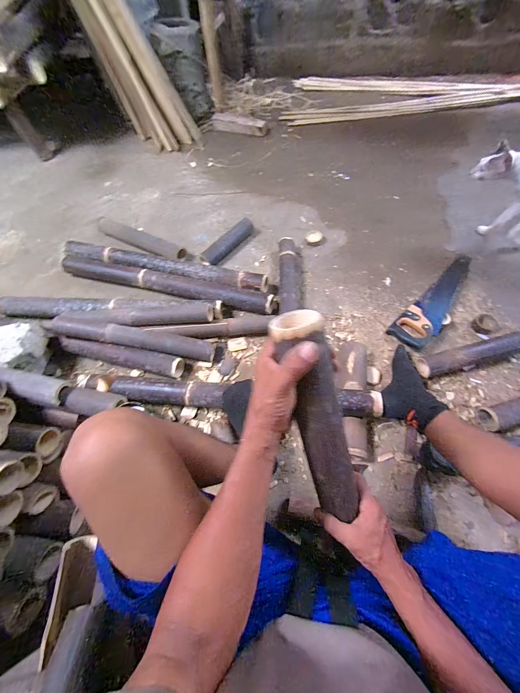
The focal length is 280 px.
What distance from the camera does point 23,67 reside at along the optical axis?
1.115m

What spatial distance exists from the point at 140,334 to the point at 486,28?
2.280m

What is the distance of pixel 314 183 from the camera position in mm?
1216

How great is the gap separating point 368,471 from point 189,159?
1.517 metres

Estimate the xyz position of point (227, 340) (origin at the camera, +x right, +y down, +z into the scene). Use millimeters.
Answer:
(-104, -19, 886)

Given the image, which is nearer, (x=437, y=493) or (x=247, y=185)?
(x=437, y=493)

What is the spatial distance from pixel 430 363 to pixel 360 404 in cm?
25.6

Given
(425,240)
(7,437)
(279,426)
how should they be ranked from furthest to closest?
(425,240)
(7,437)
(279,426)

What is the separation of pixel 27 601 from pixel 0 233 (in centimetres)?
131.6

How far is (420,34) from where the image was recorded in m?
1.477

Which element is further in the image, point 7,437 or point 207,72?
point 207,72

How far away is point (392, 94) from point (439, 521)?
1.962 metres

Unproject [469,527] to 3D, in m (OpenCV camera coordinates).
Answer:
(0.454, 0.393, 0.604)

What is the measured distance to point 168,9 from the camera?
1184 mm

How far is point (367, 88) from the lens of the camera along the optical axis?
154.0cm

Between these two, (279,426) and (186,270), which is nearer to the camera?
(279,426)

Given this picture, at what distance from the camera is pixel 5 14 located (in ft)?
3.361

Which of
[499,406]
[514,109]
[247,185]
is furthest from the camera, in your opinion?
[514,109]

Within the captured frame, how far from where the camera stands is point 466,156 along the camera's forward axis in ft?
4.150

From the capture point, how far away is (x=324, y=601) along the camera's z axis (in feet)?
1.158

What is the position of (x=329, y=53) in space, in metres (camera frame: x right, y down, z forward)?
(0.384, -1.619, 1.540)

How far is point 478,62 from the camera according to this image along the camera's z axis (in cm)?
153.8

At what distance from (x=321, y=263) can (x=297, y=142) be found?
2.638 ft
